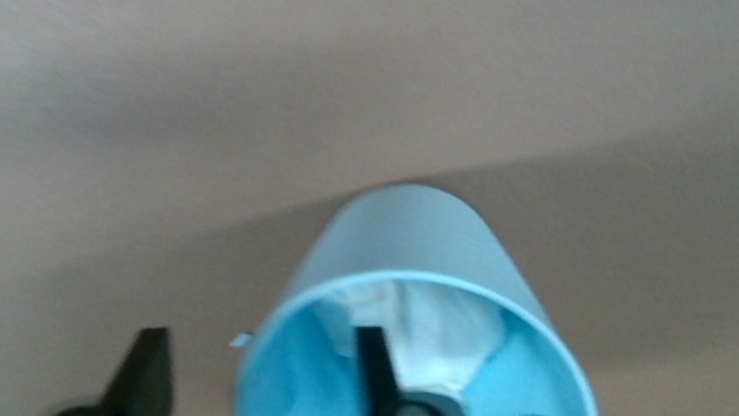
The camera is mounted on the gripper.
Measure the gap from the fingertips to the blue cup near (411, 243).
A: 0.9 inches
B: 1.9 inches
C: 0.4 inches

B

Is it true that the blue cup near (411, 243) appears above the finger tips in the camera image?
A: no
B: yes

B

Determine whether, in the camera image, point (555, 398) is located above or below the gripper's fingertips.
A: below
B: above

A

